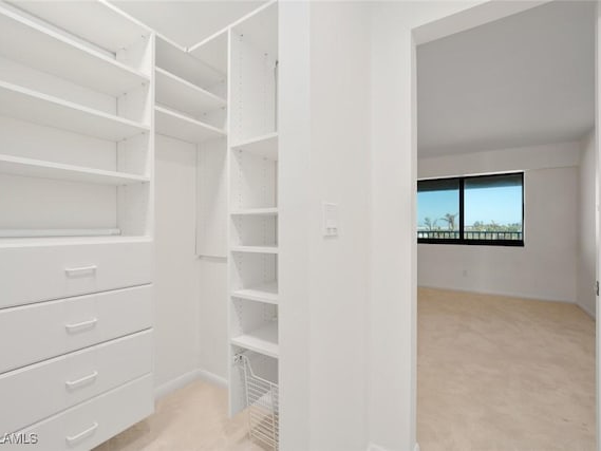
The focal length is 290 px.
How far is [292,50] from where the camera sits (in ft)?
3.52

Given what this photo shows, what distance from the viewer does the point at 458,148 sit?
4878 millimetres

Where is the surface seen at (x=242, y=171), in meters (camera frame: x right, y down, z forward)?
(-0.31, -0.29, 1.57)

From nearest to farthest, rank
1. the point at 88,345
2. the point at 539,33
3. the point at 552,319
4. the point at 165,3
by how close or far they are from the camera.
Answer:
the point at 88,345 < the point at 165,3 < the point at 539,33 < the point at 552,319

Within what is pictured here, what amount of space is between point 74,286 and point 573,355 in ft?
12.9

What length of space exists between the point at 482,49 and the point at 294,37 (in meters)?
1.84

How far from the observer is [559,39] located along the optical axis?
2003 mm

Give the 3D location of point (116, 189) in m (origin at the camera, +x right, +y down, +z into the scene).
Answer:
(-1.13, -0.22, 1.79)

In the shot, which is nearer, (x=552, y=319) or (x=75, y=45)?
(x=75, y=45)

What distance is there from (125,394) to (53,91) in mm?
1607

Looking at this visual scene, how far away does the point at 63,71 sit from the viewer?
59.2 inches

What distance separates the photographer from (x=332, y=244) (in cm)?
116

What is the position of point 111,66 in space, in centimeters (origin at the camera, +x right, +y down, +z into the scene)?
(-96, -81, 147)

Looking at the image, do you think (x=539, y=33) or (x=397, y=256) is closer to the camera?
(x=397, y=256)

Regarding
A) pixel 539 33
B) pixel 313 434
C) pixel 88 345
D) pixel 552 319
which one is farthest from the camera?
pixel 552 319

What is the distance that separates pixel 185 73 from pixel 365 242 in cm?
173

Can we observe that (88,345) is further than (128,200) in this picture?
No

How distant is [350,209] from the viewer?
1.29m

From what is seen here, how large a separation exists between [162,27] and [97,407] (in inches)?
84.2

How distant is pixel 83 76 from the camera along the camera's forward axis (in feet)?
5.12

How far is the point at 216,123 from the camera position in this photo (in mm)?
2137

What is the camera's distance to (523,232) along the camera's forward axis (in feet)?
16.0

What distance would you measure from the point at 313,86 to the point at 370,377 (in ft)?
4.55
